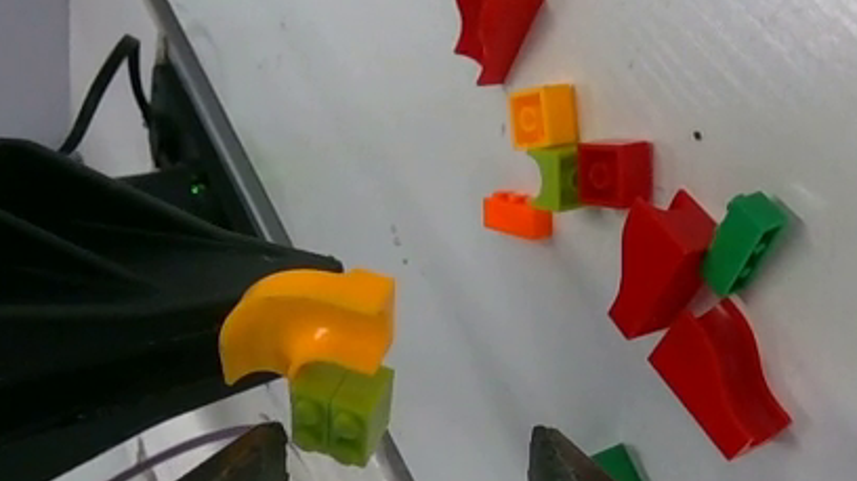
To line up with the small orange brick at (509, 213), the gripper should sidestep right.
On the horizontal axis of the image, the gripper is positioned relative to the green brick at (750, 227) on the left.
